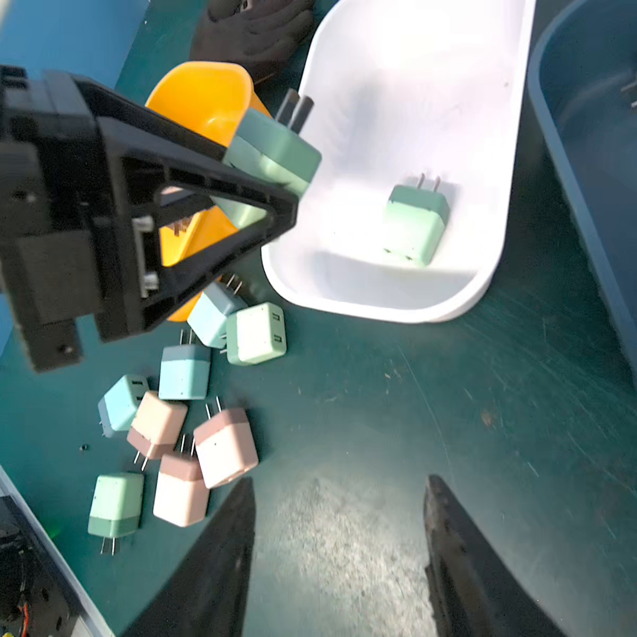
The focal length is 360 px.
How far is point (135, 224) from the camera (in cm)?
11.3
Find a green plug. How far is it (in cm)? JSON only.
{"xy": [418, 208], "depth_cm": 25.5}
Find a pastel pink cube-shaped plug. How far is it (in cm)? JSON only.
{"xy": [223, 439], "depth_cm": 28.6}
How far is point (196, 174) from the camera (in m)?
0.12
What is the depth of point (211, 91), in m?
0.39
